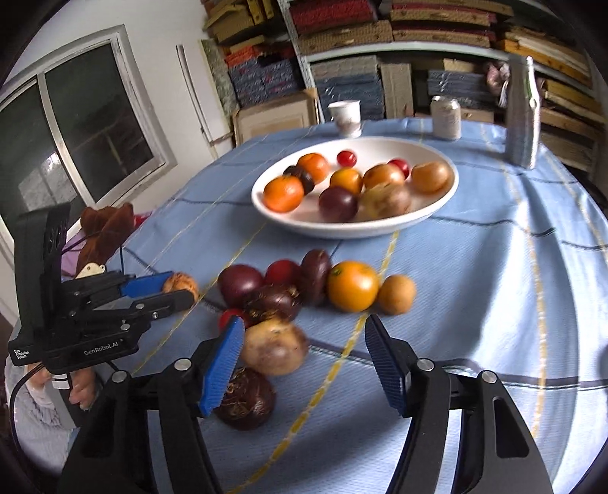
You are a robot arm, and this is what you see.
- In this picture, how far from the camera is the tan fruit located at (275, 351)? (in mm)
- roughly 128 mm
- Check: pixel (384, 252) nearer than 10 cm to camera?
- nope
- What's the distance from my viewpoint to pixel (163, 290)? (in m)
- roughly 0.187 m
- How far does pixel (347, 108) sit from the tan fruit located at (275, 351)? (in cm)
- roughly 49.8 cm
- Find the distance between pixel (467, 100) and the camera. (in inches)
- roughly 30.9 in
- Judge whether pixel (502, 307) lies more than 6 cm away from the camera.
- yep
